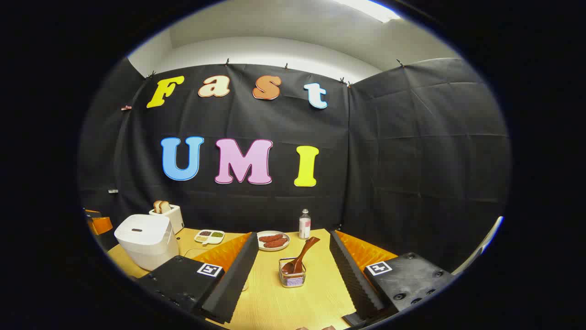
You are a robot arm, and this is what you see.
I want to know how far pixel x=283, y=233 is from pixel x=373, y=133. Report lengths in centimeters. 94.6 cm
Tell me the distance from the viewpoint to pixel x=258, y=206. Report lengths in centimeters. 90.4 cm
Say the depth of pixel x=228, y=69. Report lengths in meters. 0.814 m
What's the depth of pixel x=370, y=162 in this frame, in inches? 36.3 in
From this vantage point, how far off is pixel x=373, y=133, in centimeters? 90.6 cm
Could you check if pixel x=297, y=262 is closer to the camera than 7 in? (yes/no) no
